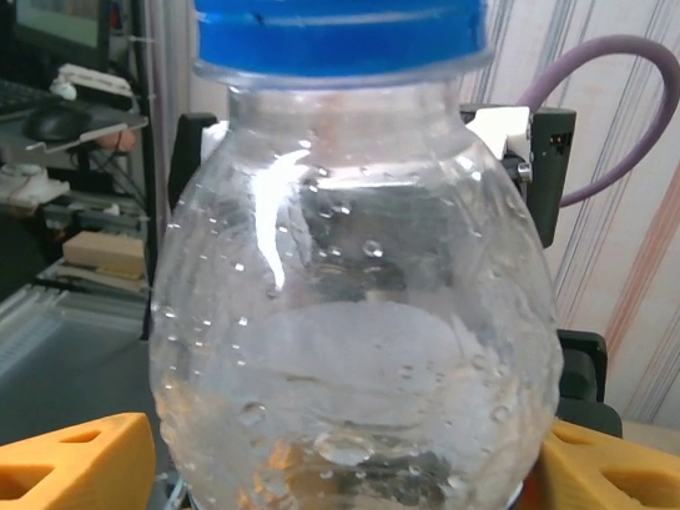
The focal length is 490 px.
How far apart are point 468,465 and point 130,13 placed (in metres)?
0.740

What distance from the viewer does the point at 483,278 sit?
0.063 m

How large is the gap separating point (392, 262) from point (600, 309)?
846mm

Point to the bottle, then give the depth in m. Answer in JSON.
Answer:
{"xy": [351, 337], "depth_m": 0.060}

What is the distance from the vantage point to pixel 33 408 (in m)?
0.679

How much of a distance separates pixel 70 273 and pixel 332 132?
41.52 inches

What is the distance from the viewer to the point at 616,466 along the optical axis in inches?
2.82

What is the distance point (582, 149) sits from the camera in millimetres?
693

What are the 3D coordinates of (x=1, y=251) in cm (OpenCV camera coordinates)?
(-85.3, -0.9, 120.1)

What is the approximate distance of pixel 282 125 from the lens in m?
0.063

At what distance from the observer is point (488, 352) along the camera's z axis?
0.204 feet

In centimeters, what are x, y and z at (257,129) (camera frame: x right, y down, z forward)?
(-1.1, -1.7, 6.5)

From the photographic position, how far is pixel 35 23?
624 mm

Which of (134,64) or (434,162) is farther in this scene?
(134,64)

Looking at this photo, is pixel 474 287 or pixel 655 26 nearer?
pixel 474 287

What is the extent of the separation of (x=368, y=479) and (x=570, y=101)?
2.361 feet

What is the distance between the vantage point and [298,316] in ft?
0.200

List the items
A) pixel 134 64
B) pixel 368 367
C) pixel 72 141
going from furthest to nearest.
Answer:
pixel 134 64 > pixel 72 141 > pixel 368 367
